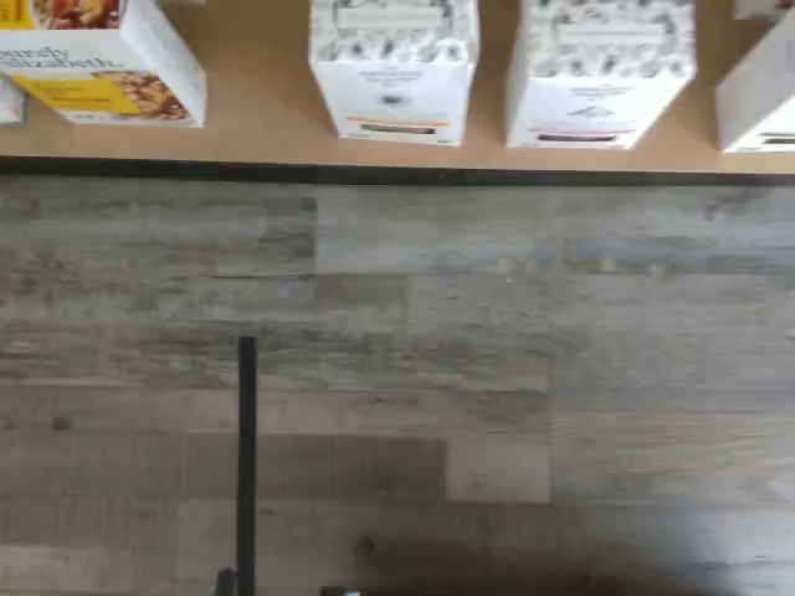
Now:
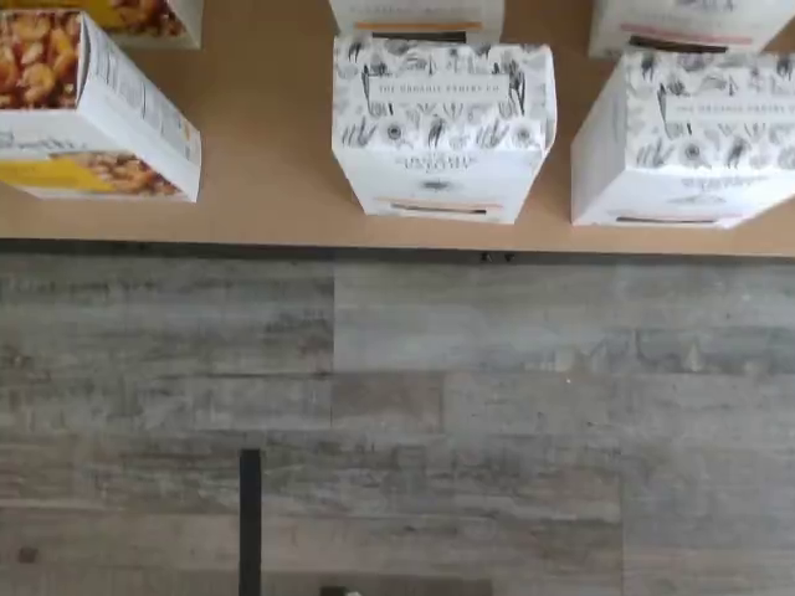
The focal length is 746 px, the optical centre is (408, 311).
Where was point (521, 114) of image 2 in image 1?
[450, 36]
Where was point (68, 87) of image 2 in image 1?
[113, 13]
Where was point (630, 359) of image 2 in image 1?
[558, 262]
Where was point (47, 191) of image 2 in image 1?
[83, 116]
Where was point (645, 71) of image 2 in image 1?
[542, 6]
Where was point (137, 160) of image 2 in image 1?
[159, 81]
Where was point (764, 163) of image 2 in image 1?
[629, 73]
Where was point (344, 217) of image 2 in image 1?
[322, 141]
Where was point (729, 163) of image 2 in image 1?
[604, 73]
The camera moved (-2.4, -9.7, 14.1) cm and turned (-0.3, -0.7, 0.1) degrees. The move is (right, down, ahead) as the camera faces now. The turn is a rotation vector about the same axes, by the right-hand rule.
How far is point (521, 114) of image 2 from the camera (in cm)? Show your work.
Same point in image 1: (450, 36)
Lens distortion: small
With the camera's turn undone = (450, 36) rotated by (0.3, 0.7, -0.1) degrees = (459, 31)
Parallax in y = 31 - 114 = -83 px
Pixels from centre = 31 - 311 = -280 px
Depth = (focal length * move down - pixels from centre * move ahead) / parallax = (746 * (-9.7) - (-280) * 14.1) / (-83) = (-7236.2 - (-3948)) / (-83) = -3288.2 / (-83) = 39.6 cm
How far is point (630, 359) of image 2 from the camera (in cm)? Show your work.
Same point in image 1: (558, 262)
Lens distortion: small
With the camera's turn undone = (558, 262) rotated by (0.3, 0.7, -0.1) degrees = (567, 258)
Parallax in y = 258 - 359 = -101 px
Pixels from centre = 258 - 311 = -53 px
Depth = (focal length * move down - pixels from centre * move ahead) / parallax = (746 * (-9.7) - (-53) * 14.1) / (-101) = (-7236.2 - (-747.3)) / (-101) = -6488.9 / (-101) = 64.2 cm
